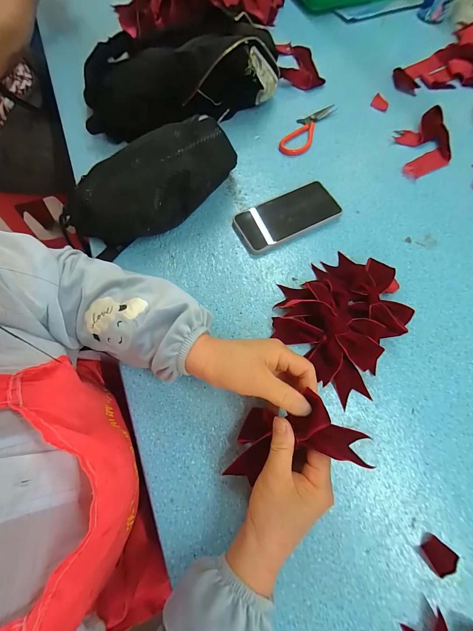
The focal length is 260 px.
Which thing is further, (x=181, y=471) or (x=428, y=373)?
(x=428, y=373)

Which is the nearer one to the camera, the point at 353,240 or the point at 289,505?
the point at 289,505

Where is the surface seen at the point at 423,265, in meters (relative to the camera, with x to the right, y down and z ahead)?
(0.284, -0.075, 0.394)

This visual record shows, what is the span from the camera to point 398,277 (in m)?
0.39

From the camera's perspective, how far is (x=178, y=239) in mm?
400

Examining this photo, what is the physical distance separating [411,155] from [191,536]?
0.67 metres

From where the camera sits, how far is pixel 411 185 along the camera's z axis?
446mm

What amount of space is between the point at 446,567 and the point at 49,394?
424mm

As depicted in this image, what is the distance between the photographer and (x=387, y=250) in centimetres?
40.1

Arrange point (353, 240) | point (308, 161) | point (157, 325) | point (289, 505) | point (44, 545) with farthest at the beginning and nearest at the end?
point (308, 161) → point (353, 240) → point (157, 325) → point (289, 505) → point (44, 545)

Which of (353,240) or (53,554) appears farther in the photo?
(353,240)

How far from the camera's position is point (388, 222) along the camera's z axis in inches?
16.40

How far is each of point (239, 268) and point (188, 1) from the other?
54.3 centimetres

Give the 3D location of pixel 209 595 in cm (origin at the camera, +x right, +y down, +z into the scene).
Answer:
(-2.2, 22.7, 21.0)

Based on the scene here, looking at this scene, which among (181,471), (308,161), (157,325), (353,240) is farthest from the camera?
(308,161)

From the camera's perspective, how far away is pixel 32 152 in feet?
1.97

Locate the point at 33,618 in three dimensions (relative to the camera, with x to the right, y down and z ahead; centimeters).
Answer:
(-12.3, 18.3, 15.7)

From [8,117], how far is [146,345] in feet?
2.37

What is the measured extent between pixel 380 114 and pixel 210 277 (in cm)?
48.2

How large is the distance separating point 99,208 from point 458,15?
89.7cm

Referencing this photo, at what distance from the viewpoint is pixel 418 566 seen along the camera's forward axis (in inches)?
10.55

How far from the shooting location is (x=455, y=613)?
0.842 ft

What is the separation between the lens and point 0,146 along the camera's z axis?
1.937 feet
